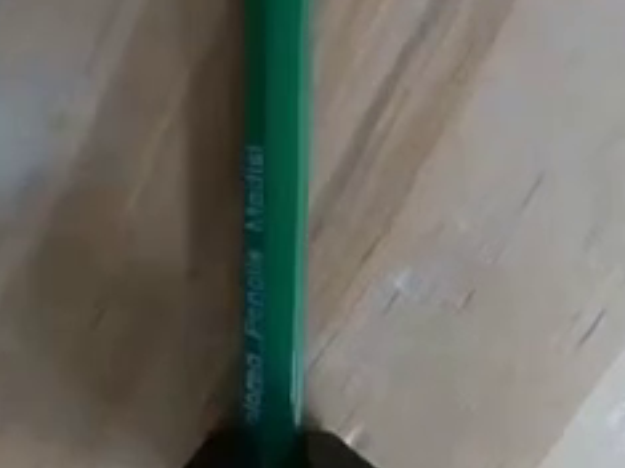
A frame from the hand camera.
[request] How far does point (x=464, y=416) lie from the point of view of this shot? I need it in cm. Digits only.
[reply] 10.0
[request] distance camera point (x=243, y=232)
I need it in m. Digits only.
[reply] 0.089
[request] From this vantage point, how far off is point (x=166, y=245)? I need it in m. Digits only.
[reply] 0.088
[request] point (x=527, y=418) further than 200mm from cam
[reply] Nope
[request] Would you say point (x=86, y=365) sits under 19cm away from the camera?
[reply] Yep
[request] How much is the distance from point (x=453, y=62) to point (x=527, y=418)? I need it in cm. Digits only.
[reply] 4.1
